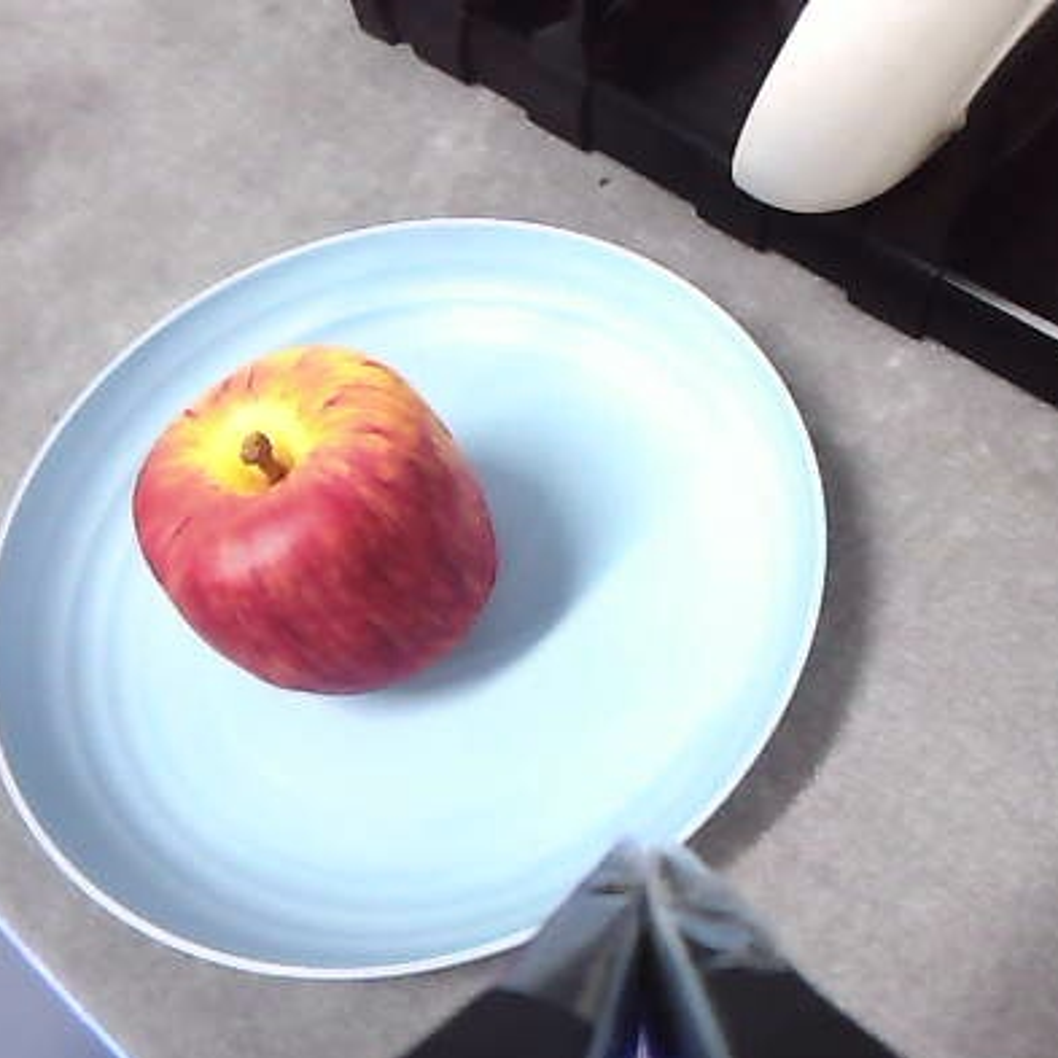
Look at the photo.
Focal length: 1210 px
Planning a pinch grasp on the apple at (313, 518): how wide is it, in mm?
About 67 millimetres
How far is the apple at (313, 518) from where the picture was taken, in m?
About 0.238 metres
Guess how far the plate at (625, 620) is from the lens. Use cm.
About 29.7 centimetres
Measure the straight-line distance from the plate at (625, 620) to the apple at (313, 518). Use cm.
About 8.6 centimetres
